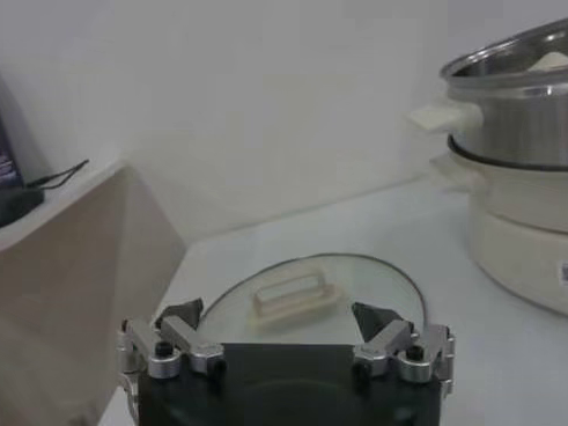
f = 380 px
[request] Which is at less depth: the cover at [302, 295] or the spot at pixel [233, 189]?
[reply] Going with the cover at [302, 295].
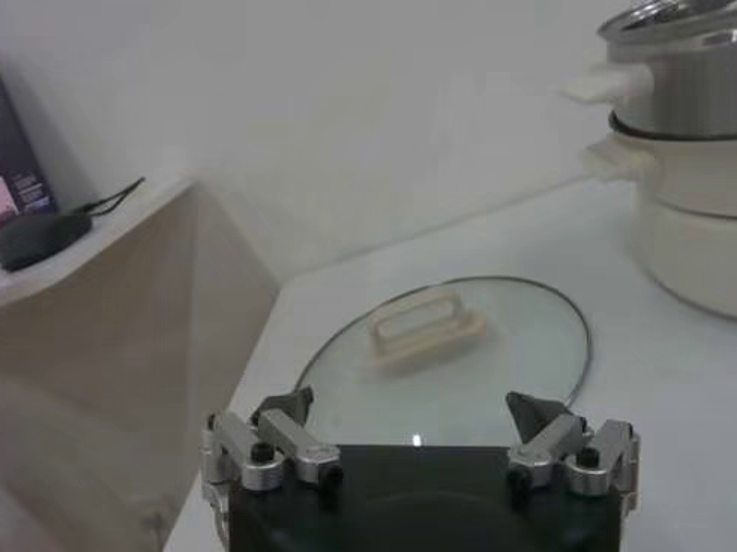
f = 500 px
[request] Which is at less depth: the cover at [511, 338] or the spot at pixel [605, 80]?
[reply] Going with the spot at pixel [605, 80].
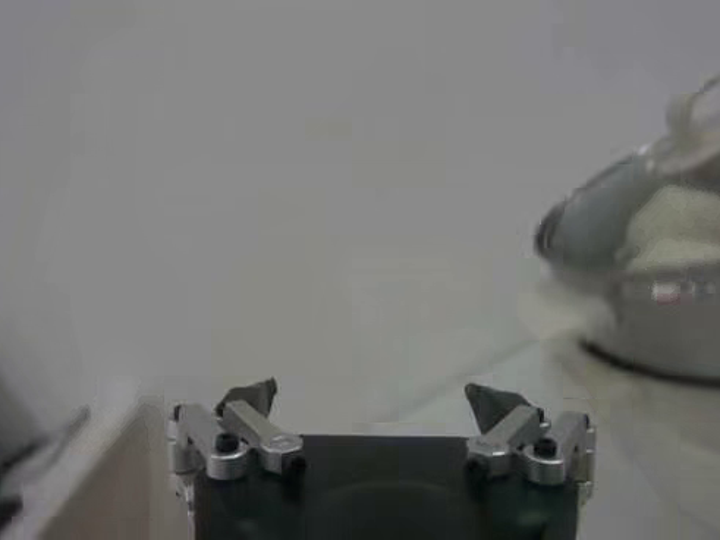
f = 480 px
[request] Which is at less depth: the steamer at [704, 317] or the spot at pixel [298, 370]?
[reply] Going with the steamer at [704, 317].
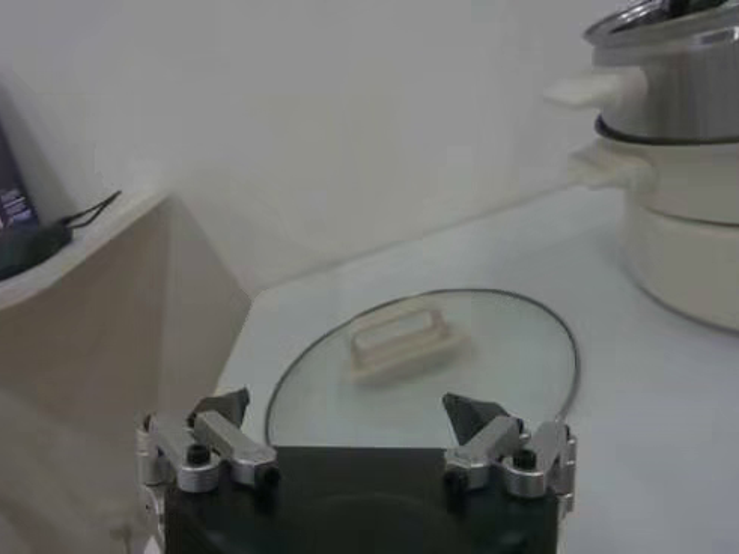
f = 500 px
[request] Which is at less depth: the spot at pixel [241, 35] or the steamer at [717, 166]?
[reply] Going with the steamer at [717, 166].
